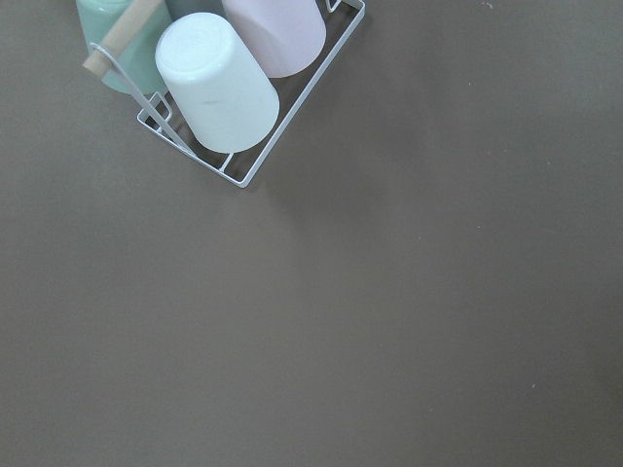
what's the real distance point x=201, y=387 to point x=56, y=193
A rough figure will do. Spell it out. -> twenty-five centimetres
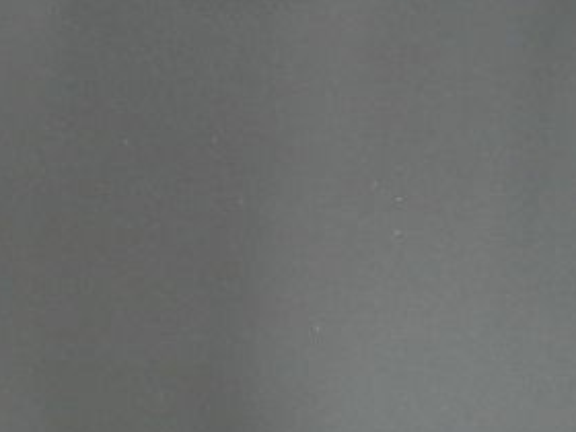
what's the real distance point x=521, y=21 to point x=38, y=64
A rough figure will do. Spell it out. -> seventeen centimetres
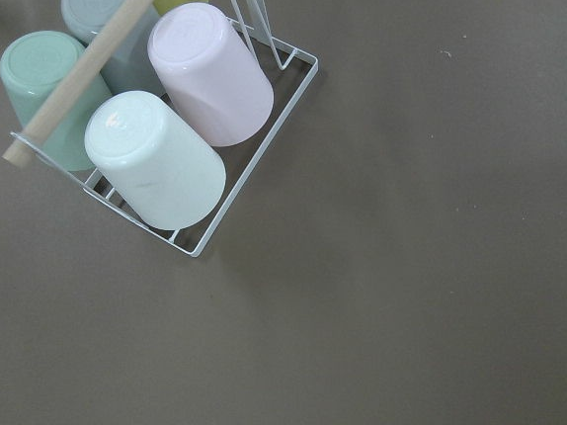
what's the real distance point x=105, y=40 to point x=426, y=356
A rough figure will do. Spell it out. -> thirty-three centimetres
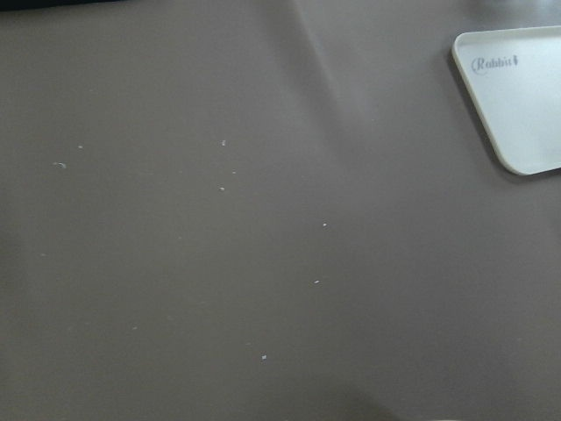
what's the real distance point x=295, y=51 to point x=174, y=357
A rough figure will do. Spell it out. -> thirty-eight centimetres
